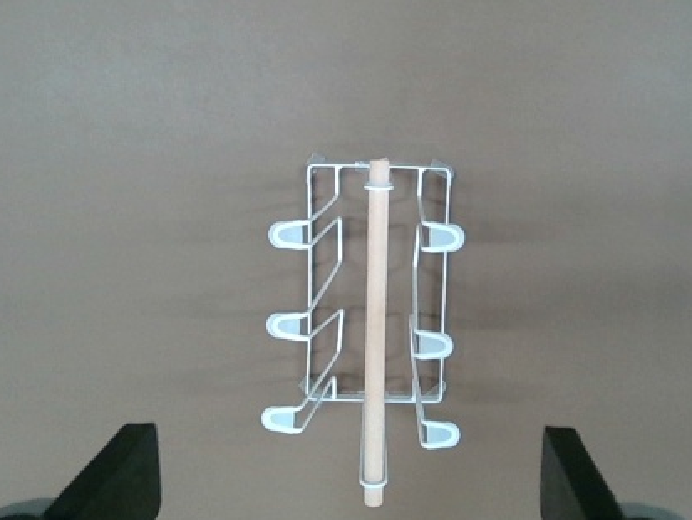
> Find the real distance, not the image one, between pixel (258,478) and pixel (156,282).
roughly 22.4 centimetres
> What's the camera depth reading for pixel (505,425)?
roughly 65.0 centimetres
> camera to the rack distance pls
roughly 47.2 centimetres
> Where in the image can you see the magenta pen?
can't see any magenta pen
